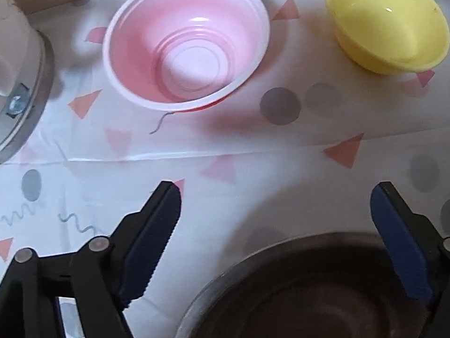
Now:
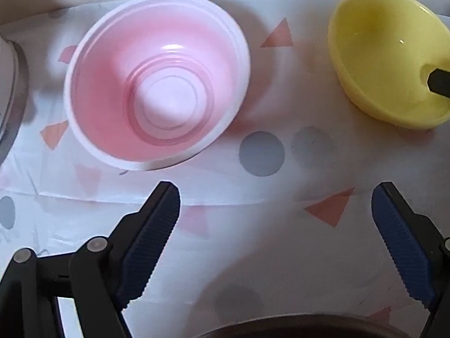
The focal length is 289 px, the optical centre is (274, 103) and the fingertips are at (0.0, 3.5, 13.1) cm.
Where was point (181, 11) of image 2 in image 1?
out of view
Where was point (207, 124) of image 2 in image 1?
[230, 83]
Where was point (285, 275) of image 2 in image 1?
[308, 214]
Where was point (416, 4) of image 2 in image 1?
out of view
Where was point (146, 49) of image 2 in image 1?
[171, 23]
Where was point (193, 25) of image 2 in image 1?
out of view
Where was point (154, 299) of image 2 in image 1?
[184, 247]
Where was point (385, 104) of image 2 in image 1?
[383, 60]
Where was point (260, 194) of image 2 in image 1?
[281, 141]
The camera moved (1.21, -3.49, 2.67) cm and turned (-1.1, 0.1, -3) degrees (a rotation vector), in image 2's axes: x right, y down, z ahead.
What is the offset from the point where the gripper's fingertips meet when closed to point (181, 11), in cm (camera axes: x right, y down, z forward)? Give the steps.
Same point in image 1: out of view, so can't triangulate
Depth ≈ 18.1 cm
Right of the camera ≈ -6.3 cm
Down from the camera ≈ -6.2 cm
From the fingertips = (right, down, depth) − fingertips = (-6.3, -6.2, 18.1) − (0.0, 3.5, 13.1) = (-6.3, -9.7, 5.0) cm
Would closing now pinch that exact spot? no
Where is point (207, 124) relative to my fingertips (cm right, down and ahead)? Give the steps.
Same point in image 1: (230, 83)
Lens distortion: small
Without the rotation = (230, 83) rotated by (1.1, -0.1, 3) degrees = (231, 75)
Shift in y = 75 − 124 = -49 px
Pixels from centre = 75 − 103 = -28 px
Depth = (focal length × move down − pixels from centre × move ahead) / shift = (289 × (-3.49) − (-28) × 2.67) / (-49) = (-1008.61 − (-74.76)) / (-49) = -933.85 / (-49) = 19.1 cm
Right of the camera = (x − centre x) × depth / focal length = (207 − 274) × 19.1 / 289 = -4.4 cm
Down from the camera = (y − centre y) × depth / focal length = (124 − 103) × 19.1 / 289 = 1.4 cm
From the fingertips = (right, down, depth) − fingertips = (-4.4, 1.4, 19.1) − (0.0, 3.5, 13.1) = (-4.4, -2.1, 6.0) cm
Would closing now pinch that exact spot? no
